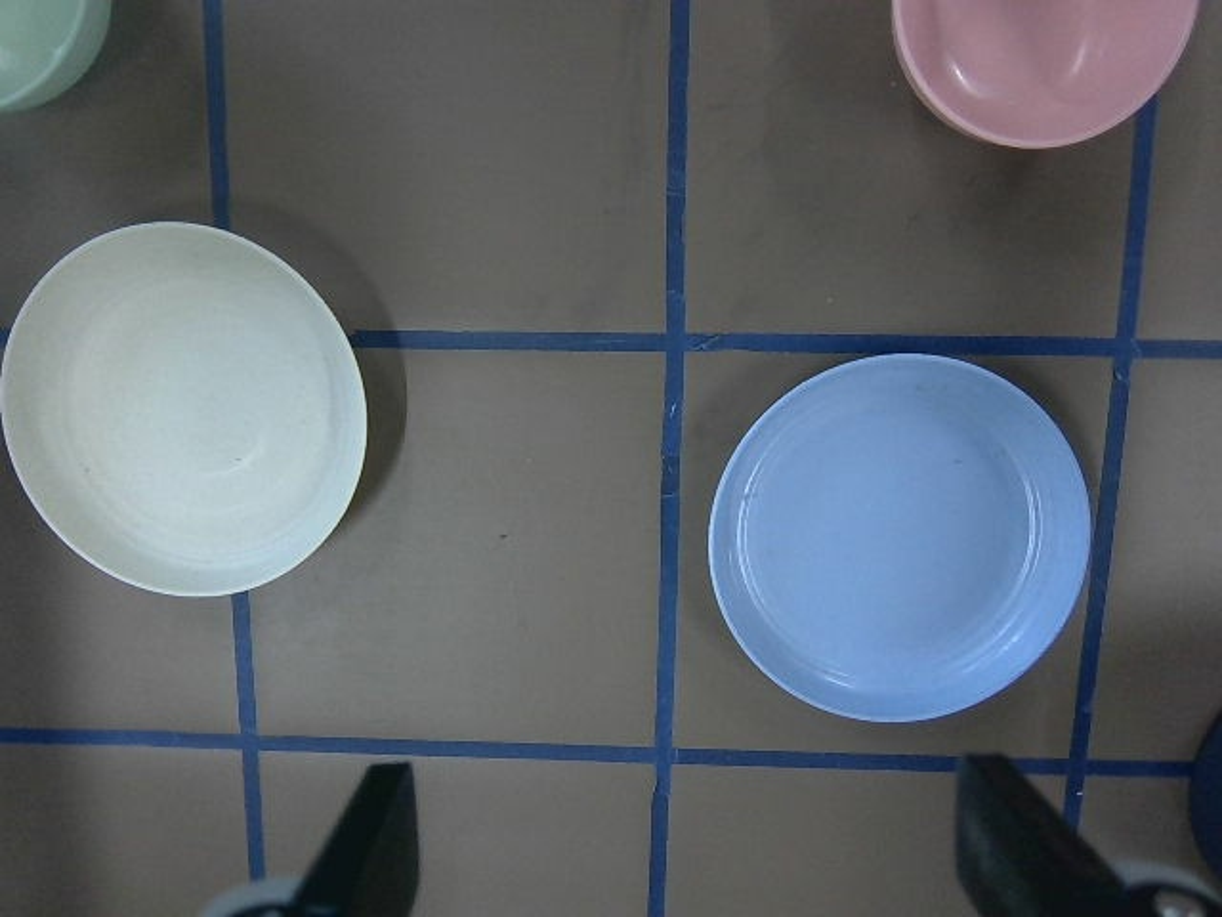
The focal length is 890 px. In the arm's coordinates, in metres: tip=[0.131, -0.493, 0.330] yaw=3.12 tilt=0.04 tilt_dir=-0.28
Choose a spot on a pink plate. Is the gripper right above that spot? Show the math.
Pink plate: at (1016, 71)
Where the gripper would land: (663, 501)
Gap right in the picture ≈ 0.179 m
Gap up in the picture ≈ 0.217 m
Picture right, in the arm's axes = (cos(yaw), sin(yaw)) = (cos(3.12), sin(3.12)) = (-1.000, 0.022)
Picture up, in the arm's axes = (-sin(yaw), cos(yaw)) = (-0.022, -1.000)
Move = gap right × picture right + gap up × picture up = 0.179 × (-1.000, 0.022) + 0.217 × (-0.022, -1.000) = (-0.184, -0.213) m
Target = tip + move = (0.131, -0.493) + (-0.184, -0.213) = (-0.053, -0.706) m
Length of the move = √((-0.184)² + (-0.213)²) = 0.281 m
Lined up (within 0.02 m)? 0.281 ≥ 0.02, so no
